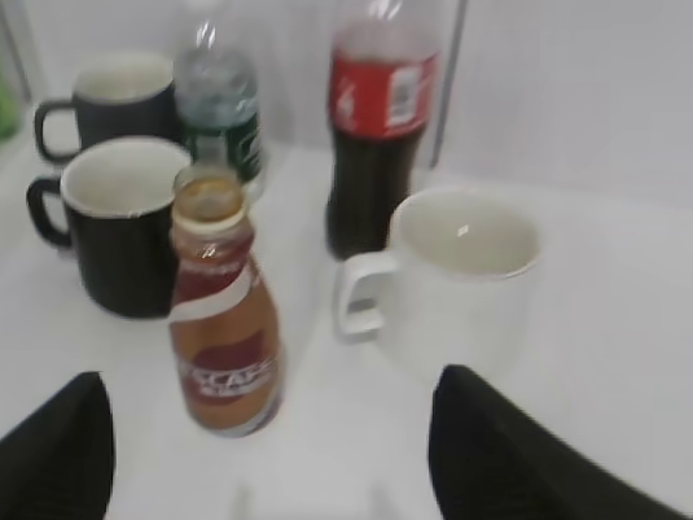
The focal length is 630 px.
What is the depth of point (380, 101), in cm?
33.0
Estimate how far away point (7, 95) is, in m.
0.531
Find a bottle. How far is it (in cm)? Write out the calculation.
Position in the image: (222, 319)
Edges: (173, 308), (269, 292)
Size in the image = sqrt((269 - 173)^2 + (308 - 292)^2) = 97 px
Actual size ≈ 4.0 cm
Depth = focal length * actual size / size in the image = 630 * 4.0 / 97 = 26.0 cm
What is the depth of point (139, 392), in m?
0.327
